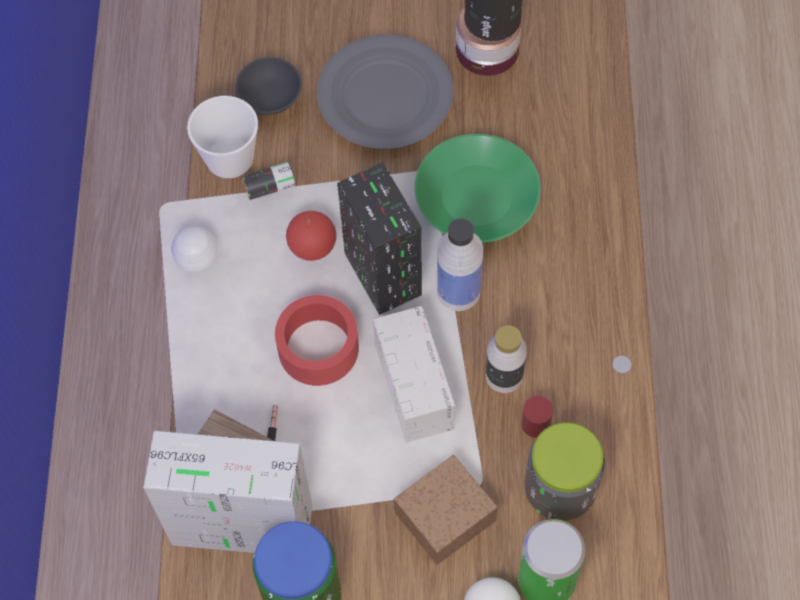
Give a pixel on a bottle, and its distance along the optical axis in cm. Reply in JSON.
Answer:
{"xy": [459, 266], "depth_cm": 181.7}

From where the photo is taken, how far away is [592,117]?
204.1 cm

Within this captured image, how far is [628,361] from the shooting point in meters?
1.88

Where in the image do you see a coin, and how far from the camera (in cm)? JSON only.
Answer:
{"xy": [622, 364], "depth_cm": 188.2}

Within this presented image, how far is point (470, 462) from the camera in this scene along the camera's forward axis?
183.1cm

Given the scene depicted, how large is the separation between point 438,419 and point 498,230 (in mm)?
281

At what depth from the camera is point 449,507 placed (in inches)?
69.03

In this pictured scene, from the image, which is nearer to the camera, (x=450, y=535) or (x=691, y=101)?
(x=450, y=535)

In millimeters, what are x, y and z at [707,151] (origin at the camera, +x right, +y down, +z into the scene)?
(566, -273, 2861)

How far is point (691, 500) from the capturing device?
8.413ft

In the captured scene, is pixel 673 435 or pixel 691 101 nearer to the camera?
pixel 673 435

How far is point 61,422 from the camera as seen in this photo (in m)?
2.65

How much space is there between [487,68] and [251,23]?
1.091 ft

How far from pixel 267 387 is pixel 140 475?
79.6 centimetres

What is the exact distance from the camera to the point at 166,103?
2930 mm

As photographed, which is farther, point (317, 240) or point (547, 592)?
point (317, 240)

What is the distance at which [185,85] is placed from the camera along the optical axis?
2947 mm

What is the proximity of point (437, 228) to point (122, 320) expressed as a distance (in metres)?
0.96

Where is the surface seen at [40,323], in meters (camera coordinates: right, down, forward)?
(-0.591, 0.039, 2.554)
